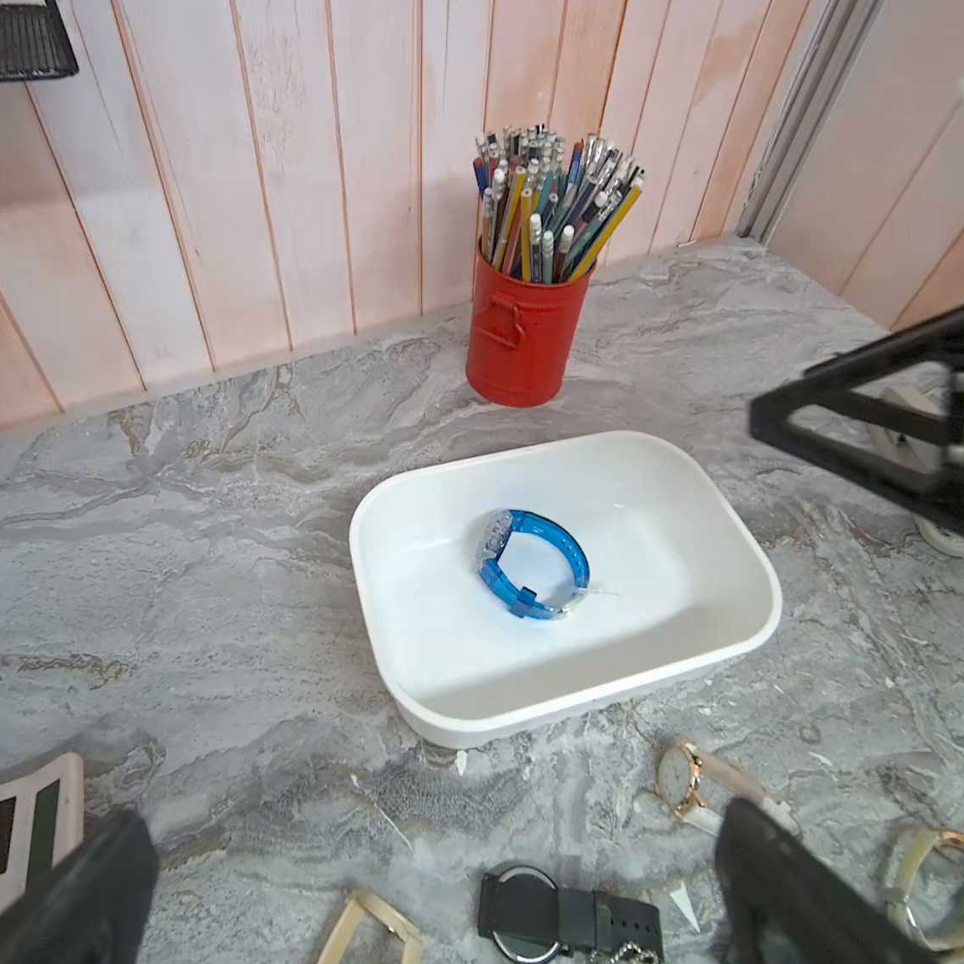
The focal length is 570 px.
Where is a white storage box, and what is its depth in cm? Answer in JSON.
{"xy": [485, 675], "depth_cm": 35.9}
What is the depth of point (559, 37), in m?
0.50
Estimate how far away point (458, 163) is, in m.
0.53
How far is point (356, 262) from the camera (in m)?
0.55
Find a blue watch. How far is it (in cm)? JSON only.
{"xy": [508, 522], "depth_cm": 38.6}
